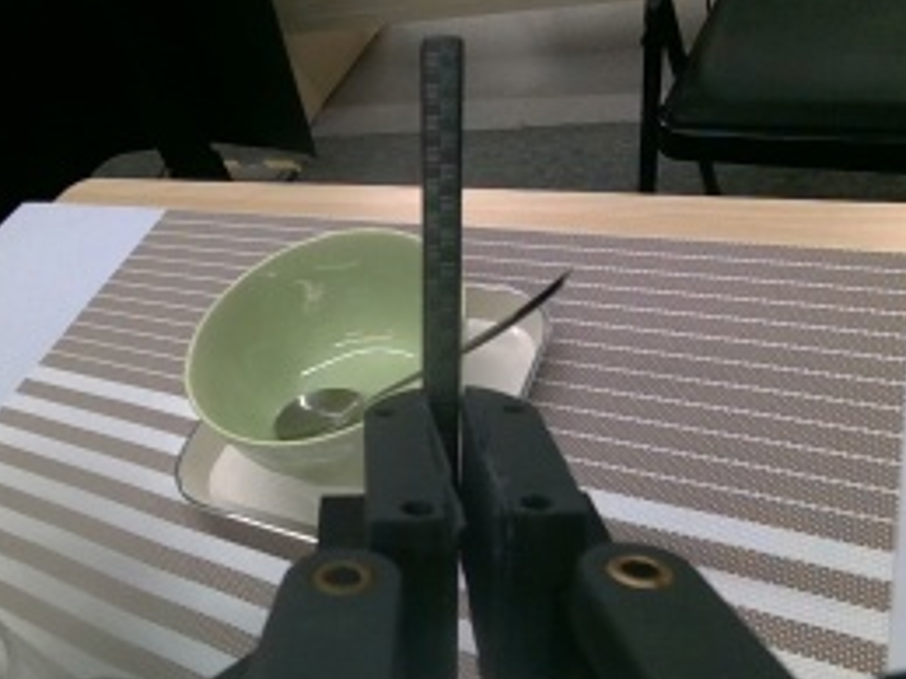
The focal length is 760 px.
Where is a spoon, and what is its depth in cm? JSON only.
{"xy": [330, 407], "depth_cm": 33.7}
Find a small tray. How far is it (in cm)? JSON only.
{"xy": [232, 488], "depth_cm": 36.0}
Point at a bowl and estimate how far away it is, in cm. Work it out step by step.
Pixel: (313, 327)
Edge pixels: (228, 287), (391, 382)
Size in pixels = sqrt((391 - 228)^2 + (382 - 287)^2) = 189 px
Physical size: about 8.8 cm
Distance = focal length * physical size / size in pixels = 760 * 8.8 / 189 = 35.4 cm
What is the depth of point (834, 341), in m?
0.317
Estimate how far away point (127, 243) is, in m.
0.535
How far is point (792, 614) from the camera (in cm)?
25.5
